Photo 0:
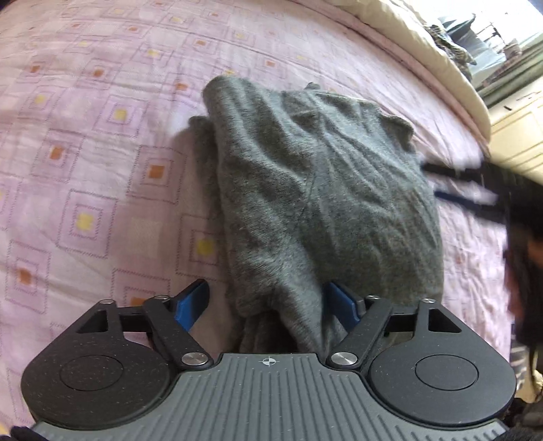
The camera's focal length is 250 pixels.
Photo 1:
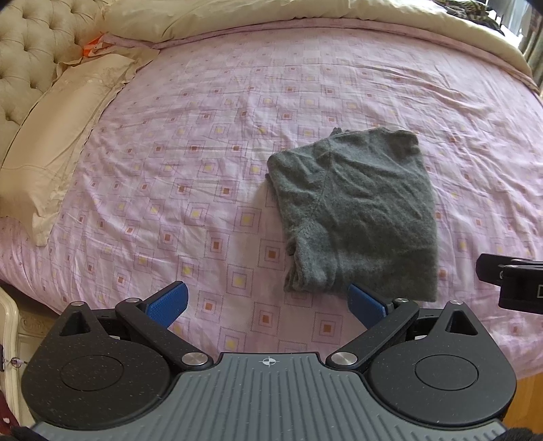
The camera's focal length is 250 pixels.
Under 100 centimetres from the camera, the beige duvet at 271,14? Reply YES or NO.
YES
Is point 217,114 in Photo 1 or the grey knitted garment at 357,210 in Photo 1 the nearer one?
The grey knitted garment at 357,210 in Photo 1.
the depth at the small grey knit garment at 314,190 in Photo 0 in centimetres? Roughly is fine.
Roughly 15 centimetres.
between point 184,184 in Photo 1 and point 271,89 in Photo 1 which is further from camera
Point 271,89 in Photo 1 is farther.
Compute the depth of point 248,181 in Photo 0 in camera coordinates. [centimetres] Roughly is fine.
Maybe 13 centimetres.
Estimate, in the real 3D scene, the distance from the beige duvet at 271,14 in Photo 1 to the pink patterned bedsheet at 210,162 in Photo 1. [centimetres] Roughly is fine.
Roughly 61 centimetres.
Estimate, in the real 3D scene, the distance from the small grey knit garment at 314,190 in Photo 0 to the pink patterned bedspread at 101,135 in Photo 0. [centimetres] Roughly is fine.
That's roughly 16 centimetres.
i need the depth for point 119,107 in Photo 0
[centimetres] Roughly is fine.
That's 16 centimetres.
